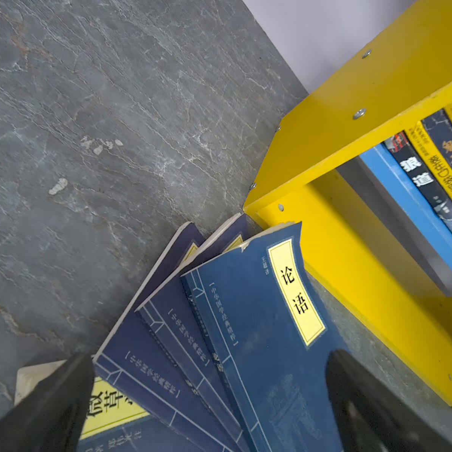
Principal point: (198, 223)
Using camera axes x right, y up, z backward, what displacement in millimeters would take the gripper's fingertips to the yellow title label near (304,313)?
(97, -30, -151)

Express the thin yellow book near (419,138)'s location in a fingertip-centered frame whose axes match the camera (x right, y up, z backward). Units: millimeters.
(163, 110, -96)

